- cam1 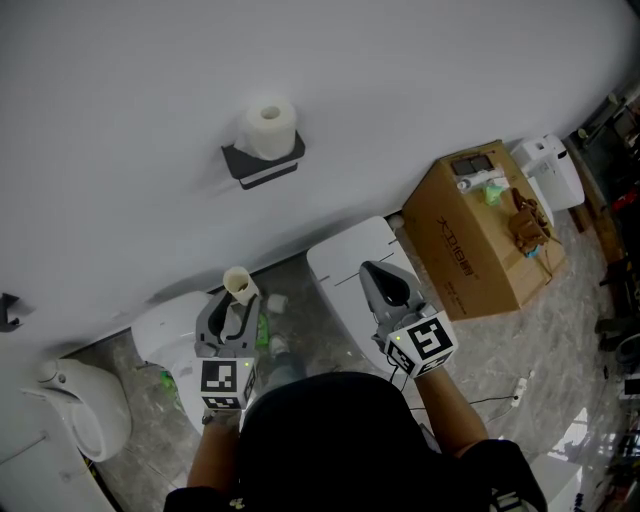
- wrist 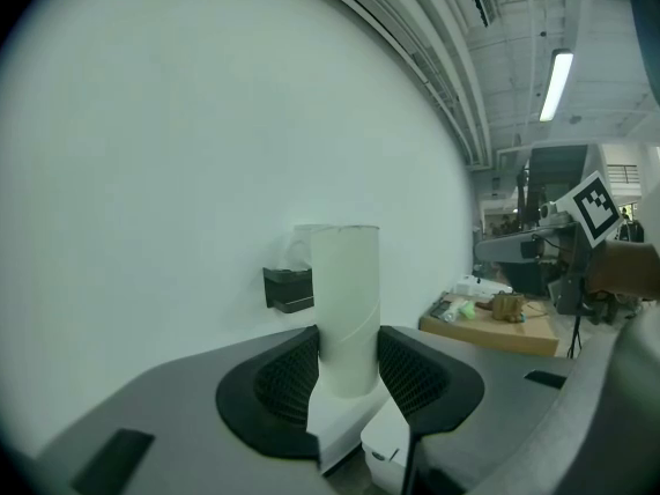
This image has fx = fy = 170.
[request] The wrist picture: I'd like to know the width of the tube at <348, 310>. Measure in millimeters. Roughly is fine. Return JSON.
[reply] {"value_mm": 38}
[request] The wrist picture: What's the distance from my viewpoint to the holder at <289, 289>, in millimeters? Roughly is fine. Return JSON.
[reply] {"value_mm": 393}
